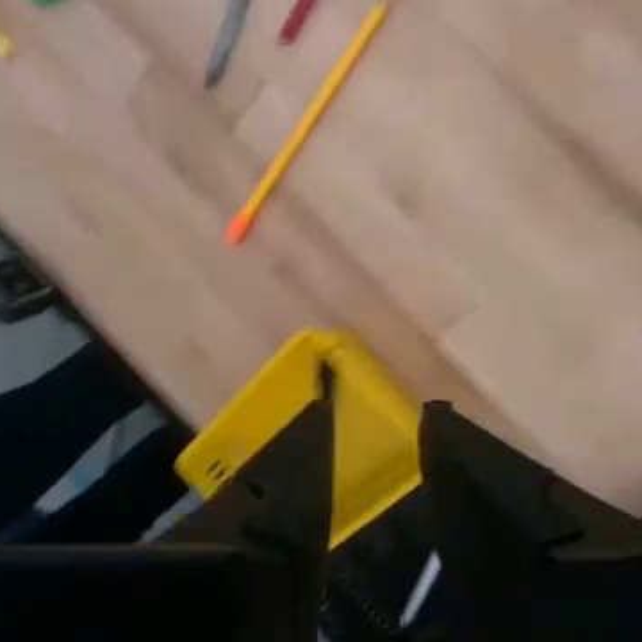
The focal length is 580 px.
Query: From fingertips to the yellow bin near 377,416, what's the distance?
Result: The fingertips are 0.29 m from the yellow bin near 377,416.
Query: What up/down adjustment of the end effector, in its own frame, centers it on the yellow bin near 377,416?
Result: The up/down offset of the yellow bin near 377,416 from the tool axis, in the gripper's own frame, is 0.14 m down.
